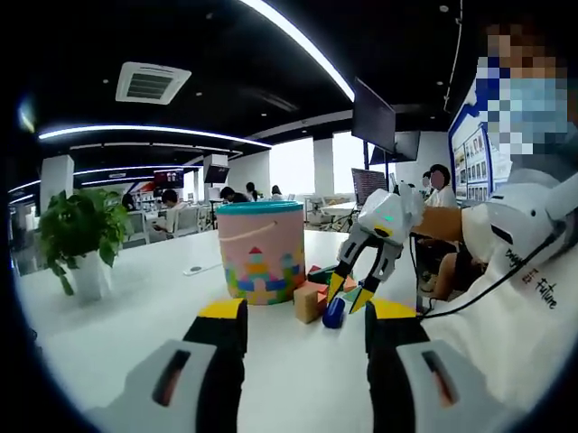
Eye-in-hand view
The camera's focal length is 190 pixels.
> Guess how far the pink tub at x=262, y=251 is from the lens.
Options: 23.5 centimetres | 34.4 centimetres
34.4 centimetres
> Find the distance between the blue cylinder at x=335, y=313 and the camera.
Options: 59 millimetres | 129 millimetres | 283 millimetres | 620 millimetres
283 millimetres
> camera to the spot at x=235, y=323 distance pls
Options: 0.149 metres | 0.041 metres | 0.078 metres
0.078 metres
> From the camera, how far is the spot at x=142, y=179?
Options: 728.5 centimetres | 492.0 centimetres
492.0 centimetres
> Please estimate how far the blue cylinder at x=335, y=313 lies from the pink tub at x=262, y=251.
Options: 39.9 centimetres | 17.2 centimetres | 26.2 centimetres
17.2 centimetres
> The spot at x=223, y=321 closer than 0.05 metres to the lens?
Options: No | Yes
No
